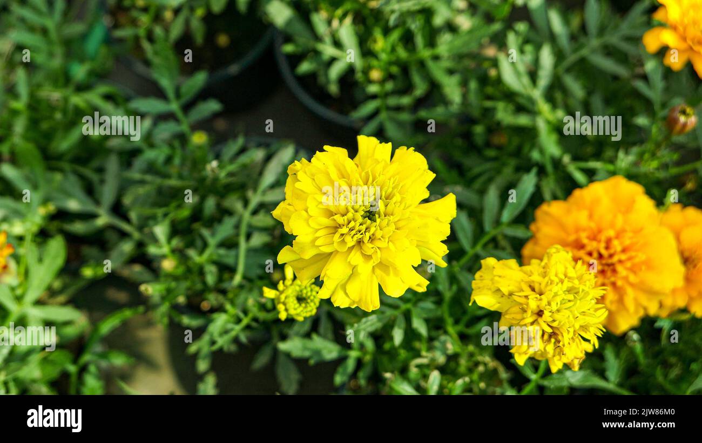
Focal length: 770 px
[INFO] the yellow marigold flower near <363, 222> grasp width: 5.5 cm
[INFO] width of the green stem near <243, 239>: 0.3 cm
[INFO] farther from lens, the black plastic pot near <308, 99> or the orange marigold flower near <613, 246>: the black plastic pot
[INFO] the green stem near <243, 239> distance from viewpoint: 30.9 cm
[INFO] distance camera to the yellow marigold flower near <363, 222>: 24.3 cm
